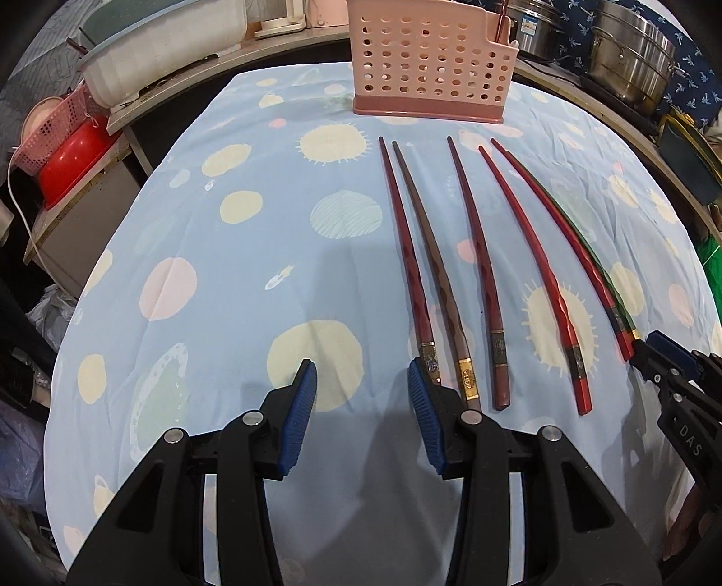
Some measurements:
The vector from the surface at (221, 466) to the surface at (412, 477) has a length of 0.08 m.
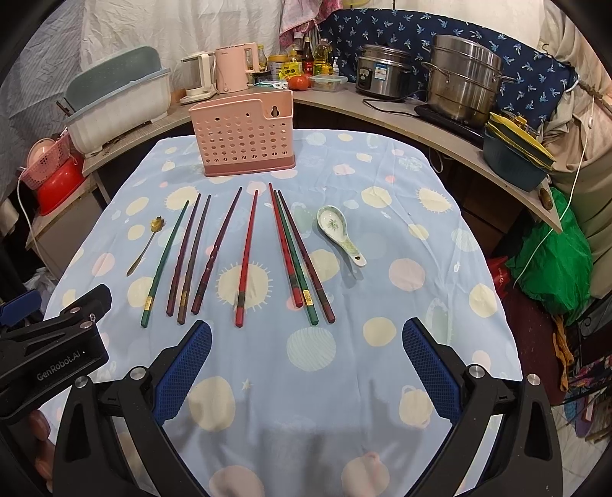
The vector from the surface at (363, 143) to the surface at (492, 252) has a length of 0.64 m.
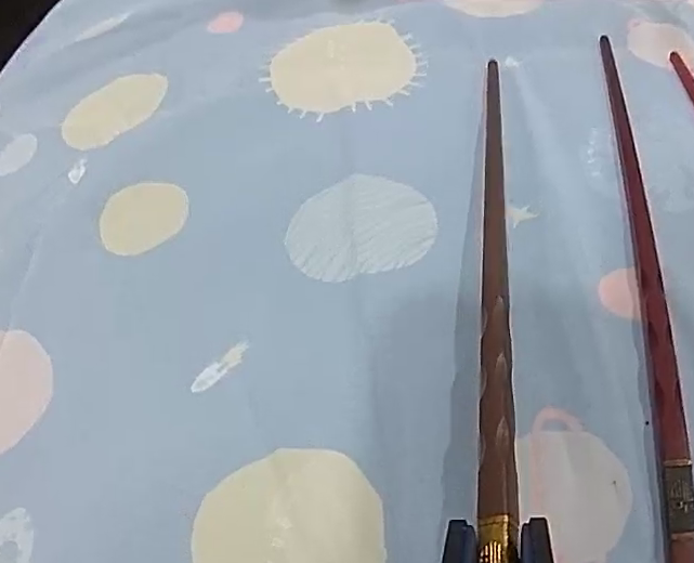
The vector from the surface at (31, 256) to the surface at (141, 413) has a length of 0.09 m.
